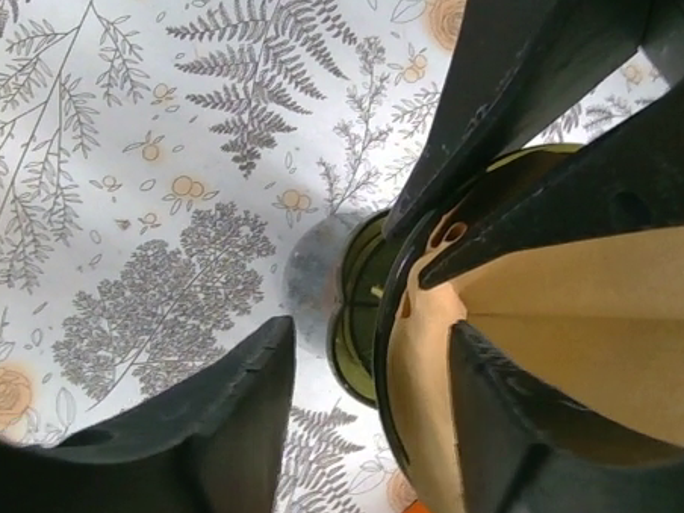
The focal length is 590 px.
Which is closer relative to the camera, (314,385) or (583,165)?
(583,165)

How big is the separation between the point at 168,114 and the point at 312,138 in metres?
0.080

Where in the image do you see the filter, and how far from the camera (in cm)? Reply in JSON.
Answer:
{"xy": [616, 327], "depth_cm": 15.8}

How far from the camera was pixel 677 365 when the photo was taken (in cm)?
14.8

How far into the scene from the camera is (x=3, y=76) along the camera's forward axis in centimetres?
31.0

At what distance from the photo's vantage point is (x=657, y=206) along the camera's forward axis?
8.6cm

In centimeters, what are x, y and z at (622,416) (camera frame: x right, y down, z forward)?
(7.4, 4.3, 15.2)

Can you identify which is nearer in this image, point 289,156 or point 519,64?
point 519,64

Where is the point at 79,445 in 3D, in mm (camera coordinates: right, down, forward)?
(-31, 23, 72)

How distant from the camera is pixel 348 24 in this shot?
34.8 centimetres

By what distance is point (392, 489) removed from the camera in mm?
359

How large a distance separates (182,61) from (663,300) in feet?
0.901

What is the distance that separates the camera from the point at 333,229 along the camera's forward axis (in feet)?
1.142

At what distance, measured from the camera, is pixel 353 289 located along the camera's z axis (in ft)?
0.692

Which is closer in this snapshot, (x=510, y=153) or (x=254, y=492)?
(x=254, y=492)

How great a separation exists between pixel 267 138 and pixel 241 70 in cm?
4.0

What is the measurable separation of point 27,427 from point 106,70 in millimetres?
193

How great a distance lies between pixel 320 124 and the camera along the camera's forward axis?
0.345 metres
